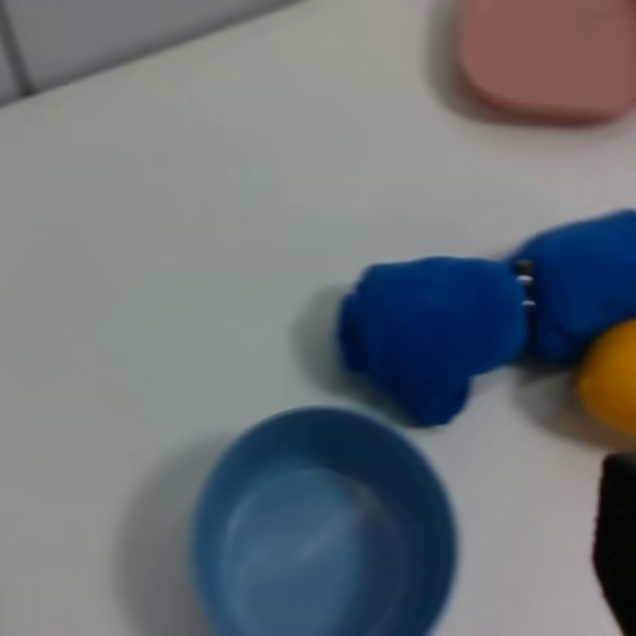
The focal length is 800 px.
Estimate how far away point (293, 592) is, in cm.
37.2
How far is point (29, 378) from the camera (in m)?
0.44
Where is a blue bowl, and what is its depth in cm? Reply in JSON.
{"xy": [325, 535], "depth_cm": 38.4}
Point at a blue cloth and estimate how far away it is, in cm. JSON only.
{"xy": [431, 323], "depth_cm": 38.3}
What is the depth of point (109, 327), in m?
0.45
